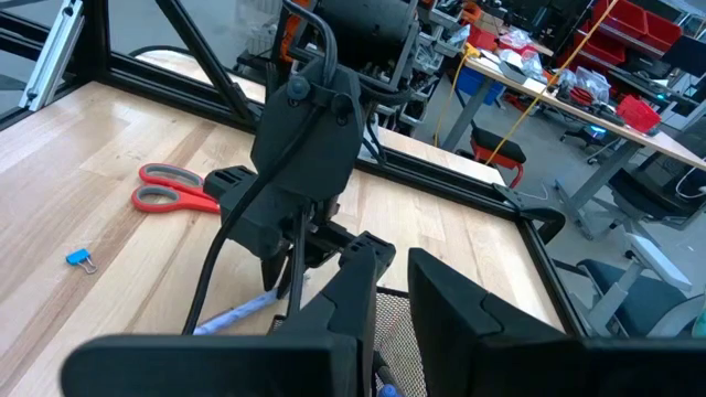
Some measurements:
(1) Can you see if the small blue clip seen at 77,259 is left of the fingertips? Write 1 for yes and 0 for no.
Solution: 1
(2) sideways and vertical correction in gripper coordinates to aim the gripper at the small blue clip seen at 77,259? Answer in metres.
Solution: left by 0.253; down by 0.101
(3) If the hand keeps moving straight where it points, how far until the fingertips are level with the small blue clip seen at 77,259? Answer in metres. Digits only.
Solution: 0.173
